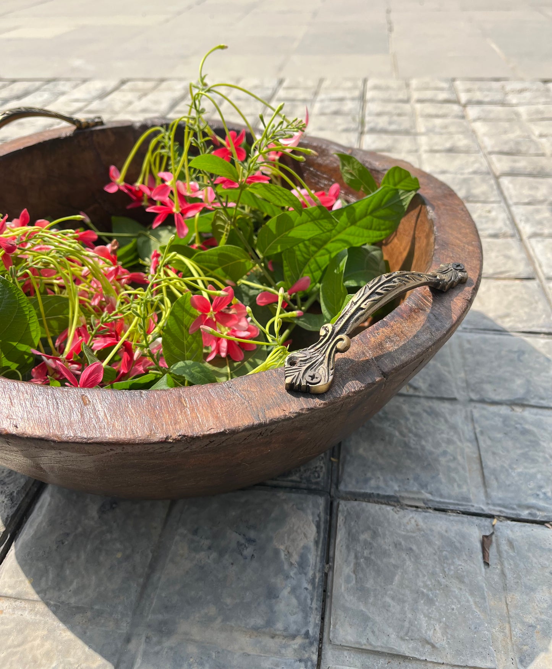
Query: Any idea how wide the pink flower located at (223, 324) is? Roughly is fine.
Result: ~3 centimeters.
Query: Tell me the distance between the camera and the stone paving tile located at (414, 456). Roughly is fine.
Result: ~52 centimeters.
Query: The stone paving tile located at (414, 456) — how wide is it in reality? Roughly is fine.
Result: ~9 centimeters.
